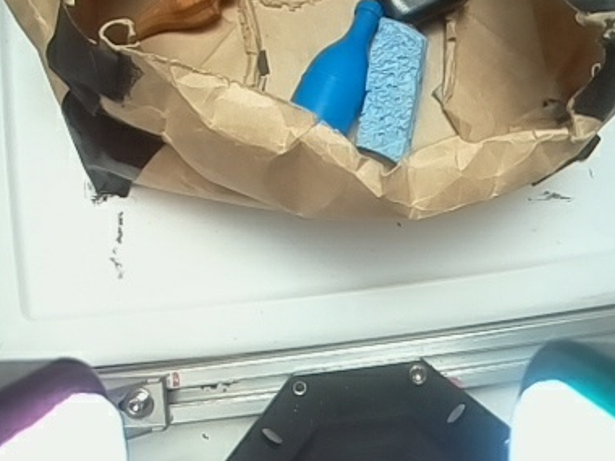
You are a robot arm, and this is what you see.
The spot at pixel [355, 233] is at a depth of 28.9 centimeters.
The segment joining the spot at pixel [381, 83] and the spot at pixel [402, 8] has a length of 4.1 centimeters.
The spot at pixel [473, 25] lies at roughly 27.6 centimeters from the camera.
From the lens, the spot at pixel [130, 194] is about 29.1 centimeters away.
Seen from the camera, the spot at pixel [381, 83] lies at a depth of 26.2 centimeters.
